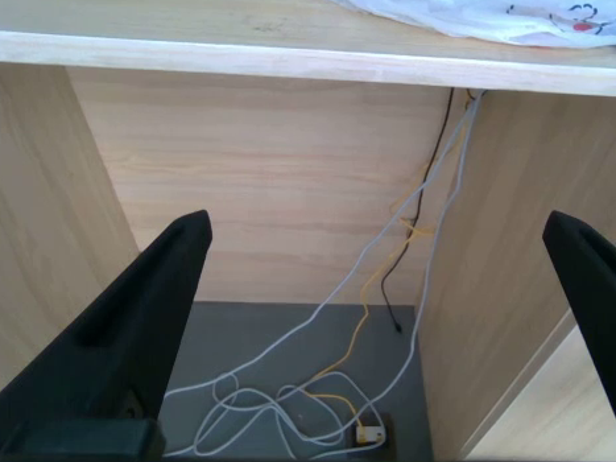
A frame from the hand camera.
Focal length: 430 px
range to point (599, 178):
42.0 centimetres
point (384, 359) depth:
110.2 centimetres
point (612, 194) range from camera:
39.9 centimetres
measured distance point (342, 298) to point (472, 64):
98.9 centimetres
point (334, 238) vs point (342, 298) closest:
point (334, 238)
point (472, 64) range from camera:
25.1 centimetres
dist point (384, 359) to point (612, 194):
80.2 centimetres
